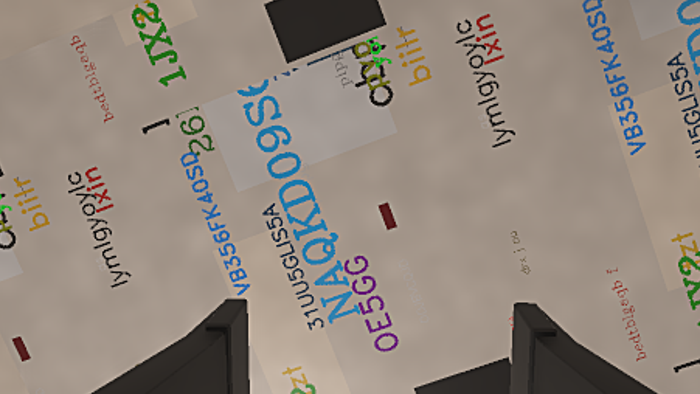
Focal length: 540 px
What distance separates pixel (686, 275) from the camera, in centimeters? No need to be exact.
Pixel (686, 275) sits about 20 cm away.
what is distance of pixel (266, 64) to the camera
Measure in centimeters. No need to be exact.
Maybe 19 cm.
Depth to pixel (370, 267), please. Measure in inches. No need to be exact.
About 8 in from the camera.
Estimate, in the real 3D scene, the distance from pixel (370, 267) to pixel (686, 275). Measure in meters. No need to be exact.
Somewhere around 0.12 m.
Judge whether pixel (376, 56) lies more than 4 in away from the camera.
yes
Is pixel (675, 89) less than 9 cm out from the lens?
no
